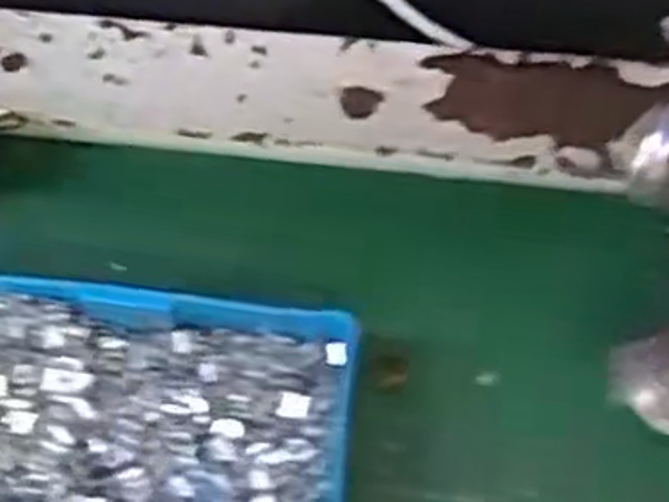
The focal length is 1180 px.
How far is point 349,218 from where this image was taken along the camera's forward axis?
0.340 metres

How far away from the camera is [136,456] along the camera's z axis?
11.57 inches

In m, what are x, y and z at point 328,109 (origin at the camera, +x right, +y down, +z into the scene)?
(-0.002, -0.040, 0.335)

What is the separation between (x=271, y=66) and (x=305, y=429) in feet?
0.354

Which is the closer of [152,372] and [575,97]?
[152,372]

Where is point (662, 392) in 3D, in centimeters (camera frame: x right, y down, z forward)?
(7.6, 3.3, 28.3)

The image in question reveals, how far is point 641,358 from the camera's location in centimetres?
28.9

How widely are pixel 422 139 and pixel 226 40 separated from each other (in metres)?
0.064

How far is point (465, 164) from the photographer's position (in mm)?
333

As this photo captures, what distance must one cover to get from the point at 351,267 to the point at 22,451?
103 millimetres

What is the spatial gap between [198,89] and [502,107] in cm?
8.6

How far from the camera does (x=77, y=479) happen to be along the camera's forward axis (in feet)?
0.953

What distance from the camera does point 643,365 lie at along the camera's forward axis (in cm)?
28.7

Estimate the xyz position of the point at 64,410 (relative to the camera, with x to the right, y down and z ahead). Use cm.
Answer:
(-6.9, 4.1, 29.6)

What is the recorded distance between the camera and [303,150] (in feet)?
1.089

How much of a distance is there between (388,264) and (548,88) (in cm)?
6.7

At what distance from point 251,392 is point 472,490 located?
2.46 inches

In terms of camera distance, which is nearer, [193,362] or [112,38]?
[193,362]

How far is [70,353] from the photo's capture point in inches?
11.68

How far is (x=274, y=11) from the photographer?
1.160ft
